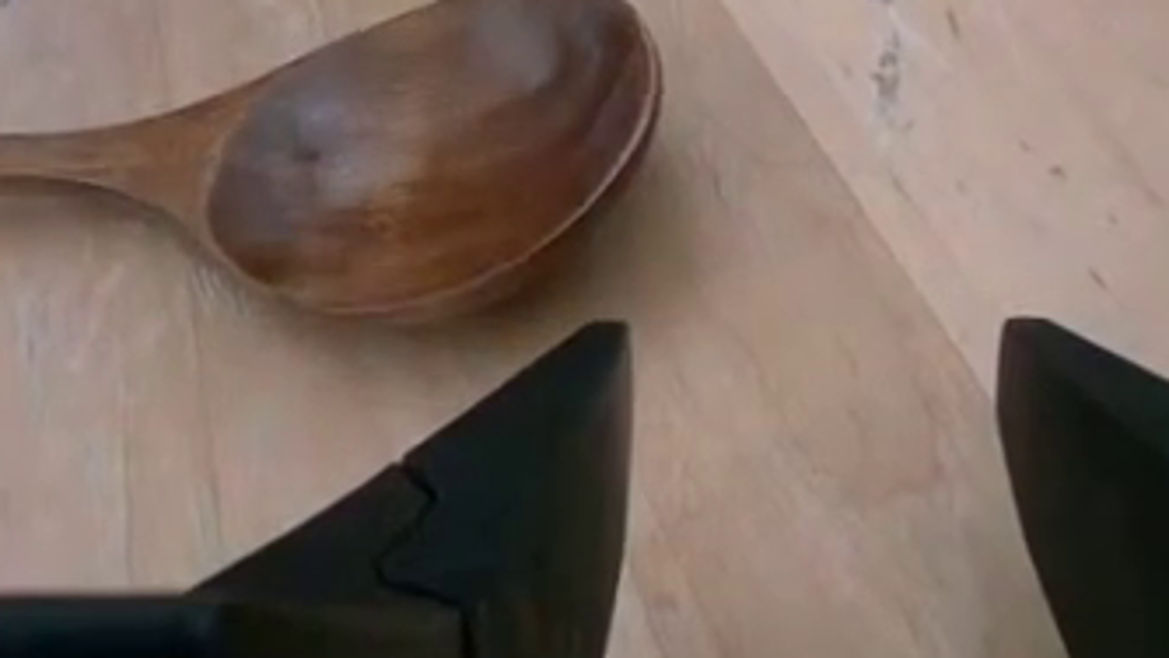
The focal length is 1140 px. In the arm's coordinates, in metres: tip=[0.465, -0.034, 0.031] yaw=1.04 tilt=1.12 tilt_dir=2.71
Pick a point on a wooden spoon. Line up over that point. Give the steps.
Wooden spoon: pixel (421, 145)
Spot straight below the gripper: (850, 502)
Gap right in the image: about -0.050 m
Gap up in the image: about 0.046 m
Image right, in the arm's axes = (cos(yaw), sin(yaw)) = (cos(1.04), sin(1.04)) = (0.506, 0.862)
Image up, in the arm's axes = (-sin(yaw), cos(yaw)) = (-0.862, 0.506)
Move = gap right * image right + gap up * image up = -0.050 * (0.506, 0.862) + 0.046 * (-0.862, 0.506) = (-0.065, -0.020) m
Target = tip + move = (0.465, -0.034) + (-0.065, -0.020) = (0.400, -0.054) m
Length of the move = sqrt((-0.065)^2 + (-0.020)^2) = 0.068 m
Already lined up (within 0.02 m)? 0.068 >= 0.02, so no
